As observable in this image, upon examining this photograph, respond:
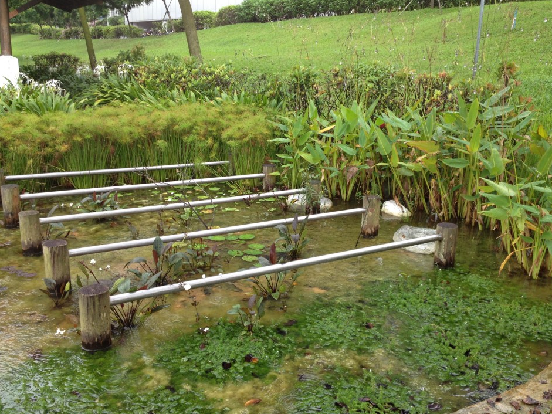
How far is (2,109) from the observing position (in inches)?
218

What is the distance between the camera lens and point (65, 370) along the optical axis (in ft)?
7.26

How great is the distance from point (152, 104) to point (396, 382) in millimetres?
5064

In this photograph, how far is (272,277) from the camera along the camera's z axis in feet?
9.90

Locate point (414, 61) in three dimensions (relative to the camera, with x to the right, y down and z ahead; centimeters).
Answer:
(335, -353, 1232)

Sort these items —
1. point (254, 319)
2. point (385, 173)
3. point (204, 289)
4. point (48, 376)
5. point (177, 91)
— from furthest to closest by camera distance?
1. point (177, 91)
2. point (385, 173)
3. point (204, 289)
4. point (254, 319)
5. point (48, 376)

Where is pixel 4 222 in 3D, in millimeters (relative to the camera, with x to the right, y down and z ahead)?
(-2187, 125, 4066)

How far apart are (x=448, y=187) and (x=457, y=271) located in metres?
1.04

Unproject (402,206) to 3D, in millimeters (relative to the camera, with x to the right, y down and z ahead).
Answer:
(1125, -8, 4526)

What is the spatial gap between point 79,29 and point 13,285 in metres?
36.7

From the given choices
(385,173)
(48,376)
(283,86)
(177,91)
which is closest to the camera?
(48,376)

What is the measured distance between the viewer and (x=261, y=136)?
5.16m

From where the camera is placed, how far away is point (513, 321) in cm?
274

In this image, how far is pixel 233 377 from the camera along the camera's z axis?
218 centimetres

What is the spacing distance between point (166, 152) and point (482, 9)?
11.3 ft

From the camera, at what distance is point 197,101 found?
21.8 feet

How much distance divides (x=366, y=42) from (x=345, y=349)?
15.8 metres

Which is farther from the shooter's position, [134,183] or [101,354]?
[134,183]

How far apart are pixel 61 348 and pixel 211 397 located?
2.74ft

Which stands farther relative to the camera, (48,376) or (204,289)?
(204,289)

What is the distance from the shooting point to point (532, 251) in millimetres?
3384

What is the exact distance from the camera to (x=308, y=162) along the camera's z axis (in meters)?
4.99
